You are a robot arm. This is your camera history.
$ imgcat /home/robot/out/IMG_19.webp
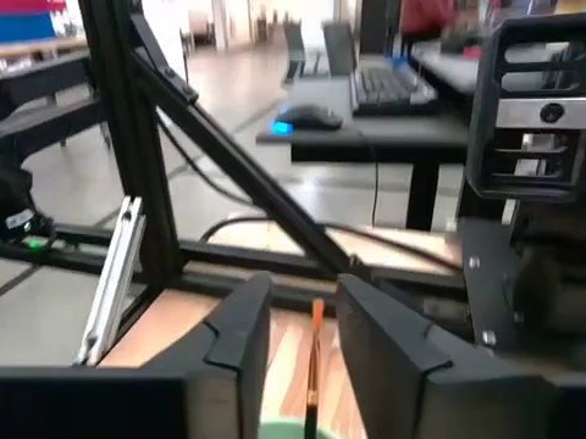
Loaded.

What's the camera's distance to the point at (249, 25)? Close to 184.4 inches.
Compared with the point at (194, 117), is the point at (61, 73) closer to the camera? nope
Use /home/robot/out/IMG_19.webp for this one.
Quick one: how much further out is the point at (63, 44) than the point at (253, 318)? My estimate is 107.1 inches.
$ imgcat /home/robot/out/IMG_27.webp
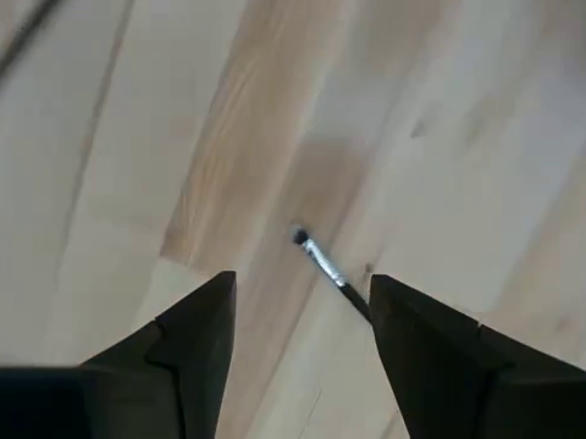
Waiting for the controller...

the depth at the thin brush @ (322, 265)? I'd estimate 8.1 inches.
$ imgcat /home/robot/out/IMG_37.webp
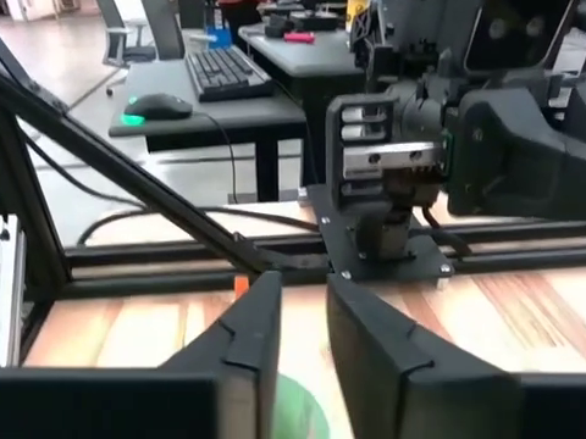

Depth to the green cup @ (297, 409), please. Somewhere near 8.0 inches.
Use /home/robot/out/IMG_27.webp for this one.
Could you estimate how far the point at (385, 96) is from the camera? I'd say 7.4 inches.
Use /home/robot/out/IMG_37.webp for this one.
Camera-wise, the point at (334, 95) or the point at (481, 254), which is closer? The point at (481, 254) is closer.
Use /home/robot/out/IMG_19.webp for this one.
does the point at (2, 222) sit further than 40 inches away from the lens nope
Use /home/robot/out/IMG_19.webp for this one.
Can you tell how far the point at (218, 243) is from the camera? About 19.1 inches.
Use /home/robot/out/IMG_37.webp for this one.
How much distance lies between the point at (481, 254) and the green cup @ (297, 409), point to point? I'd say 13.5 inches.
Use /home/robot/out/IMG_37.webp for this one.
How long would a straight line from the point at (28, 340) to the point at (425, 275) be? Best guess: 15.7 inches.
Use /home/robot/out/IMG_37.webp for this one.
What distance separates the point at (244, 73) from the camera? 33.5 inches from the camera.
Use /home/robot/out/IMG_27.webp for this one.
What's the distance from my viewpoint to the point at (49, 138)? 6.8 inches or so.
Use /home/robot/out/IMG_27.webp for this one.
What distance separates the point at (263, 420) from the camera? 8.9 inches from the camera.
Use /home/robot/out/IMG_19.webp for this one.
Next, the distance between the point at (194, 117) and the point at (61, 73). The distance is about 11.4 inches.
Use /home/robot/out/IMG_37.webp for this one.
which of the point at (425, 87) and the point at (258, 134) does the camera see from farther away That would be the point at (258, 134).
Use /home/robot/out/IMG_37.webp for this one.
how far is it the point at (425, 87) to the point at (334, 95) About 19.7 inches apart.
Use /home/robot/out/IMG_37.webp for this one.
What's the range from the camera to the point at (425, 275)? Somewhere near 16.4 inches.
